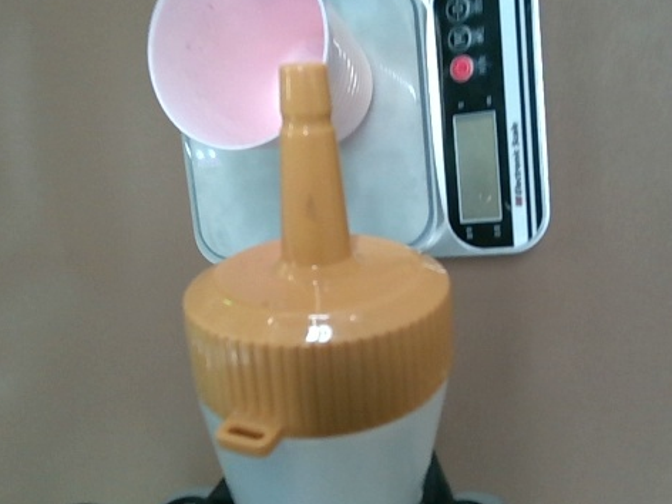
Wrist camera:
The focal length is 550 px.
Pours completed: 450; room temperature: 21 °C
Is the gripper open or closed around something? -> The gripper is closed around a bottle.
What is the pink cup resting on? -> The pink cup is resting on the electronic scale.
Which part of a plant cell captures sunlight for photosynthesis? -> The chloroplast captures sunlight for photosynthesis.
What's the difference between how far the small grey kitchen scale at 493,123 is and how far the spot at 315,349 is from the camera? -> Just about 7.4 inches.
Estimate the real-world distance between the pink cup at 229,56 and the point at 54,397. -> Best guess: 12.8 inches.
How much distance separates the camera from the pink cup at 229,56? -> Its depth is about 10.2 inches.
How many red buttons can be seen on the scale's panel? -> Just one.
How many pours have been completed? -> 450 pours.
